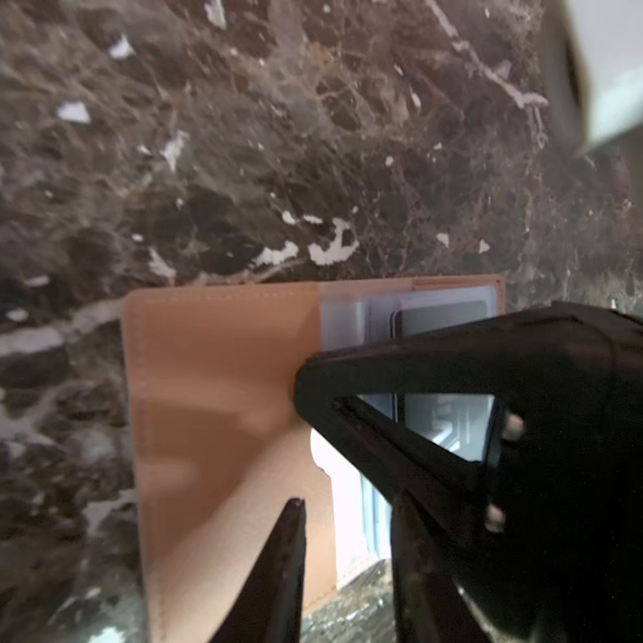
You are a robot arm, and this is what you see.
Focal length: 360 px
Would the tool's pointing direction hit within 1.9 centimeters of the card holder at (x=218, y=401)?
No

